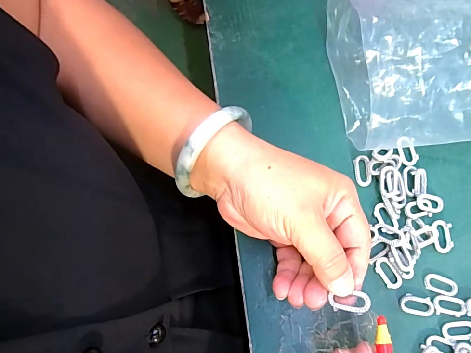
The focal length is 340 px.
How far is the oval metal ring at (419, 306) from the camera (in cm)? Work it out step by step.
Opposite edges: (399, 302), (434, 309)
True span: about 2.7 cm
Span in pixels = sqrt((434 - 399)^2 + (309 - 302)^2) = 36 px
Depth = focal length * true span / span in pixels = 340 * 2.7 / 36 = 25.5 cm
